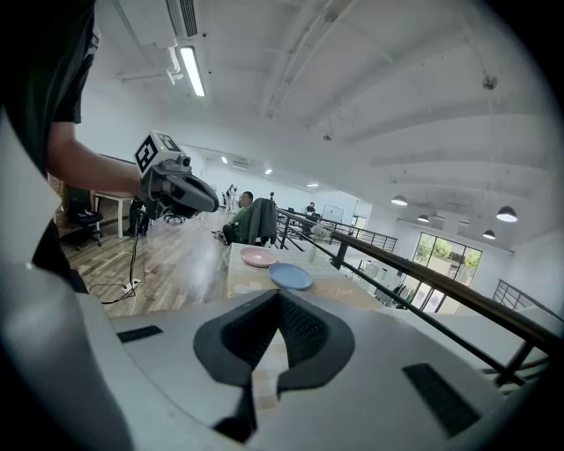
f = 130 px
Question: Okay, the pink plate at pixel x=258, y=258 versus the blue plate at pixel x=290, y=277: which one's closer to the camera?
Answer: The blue plate.

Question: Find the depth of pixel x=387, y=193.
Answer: 4.55 metres.

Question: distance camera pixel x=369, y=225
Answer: 4.98 metres.

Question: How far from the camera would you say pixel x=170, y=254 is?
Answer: 1.81 metres.

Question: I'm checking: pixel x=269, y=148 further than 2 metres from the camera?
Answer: Yes.

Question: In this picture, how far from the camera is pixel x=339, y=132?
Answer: 2.95 metres.

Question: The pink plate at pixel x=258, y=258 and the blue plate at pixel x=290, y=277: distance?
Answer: 0.26 metres.

